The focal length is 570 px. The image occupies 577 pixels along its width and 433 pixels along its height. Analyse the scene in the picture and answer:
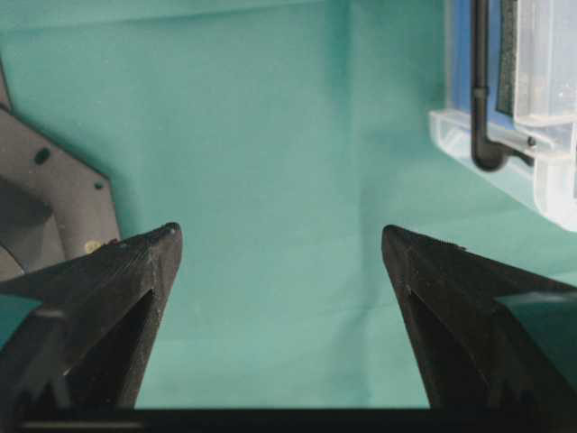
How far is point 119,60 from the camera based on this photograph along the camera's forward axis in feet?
1.245

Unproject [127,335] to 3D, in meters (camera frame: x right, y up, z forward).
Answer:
(-0.036, -0.029, 0.135)

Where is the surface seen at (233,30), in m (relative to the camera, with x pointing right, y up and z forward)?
(-0.030, 0.122, 0.385)

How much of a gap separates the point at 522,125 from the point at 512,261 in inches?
9.38

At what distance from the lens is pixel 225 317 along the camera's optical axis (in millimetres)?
459

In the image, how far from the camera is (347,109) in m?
0.417

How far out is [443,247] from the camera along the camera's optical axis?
0.137m

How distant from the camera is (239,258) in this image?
443 mm

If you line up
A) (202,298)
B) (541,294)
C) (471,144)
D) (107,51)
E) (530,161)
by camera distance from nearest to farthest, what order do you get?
(541,294)
(530,161)
(471,144)
(107,51)
(202,298)

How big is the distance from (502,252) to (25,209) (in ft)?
1.224

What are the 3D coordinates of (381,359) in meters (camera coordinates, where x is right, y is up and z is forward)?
(0.089, -0.128, 0.497)

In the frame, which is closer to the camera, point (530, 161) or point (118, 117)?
point (530, 161)

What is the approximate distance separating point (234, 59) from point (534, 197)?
8.33 inches

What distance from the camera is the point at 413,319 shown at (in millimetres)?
142

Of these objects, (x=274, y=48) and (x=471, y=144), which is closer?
(x=471, y=144)

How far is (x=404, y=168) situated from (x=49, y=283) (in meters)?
0.363

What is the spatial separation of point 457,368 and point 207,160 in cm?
30.7

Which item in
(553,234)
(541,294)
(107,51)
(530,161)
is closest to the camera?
(541,294)

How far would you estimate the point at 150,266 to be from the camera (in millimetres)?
135

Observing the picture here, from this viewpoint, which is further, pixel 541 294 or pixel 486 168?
pixel 486 168

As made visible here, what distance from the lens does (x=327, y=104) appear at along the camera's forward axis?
1.356 ft

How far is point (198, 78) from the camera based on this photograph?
392 millimetres

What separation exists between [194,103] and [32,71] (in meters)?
0.107
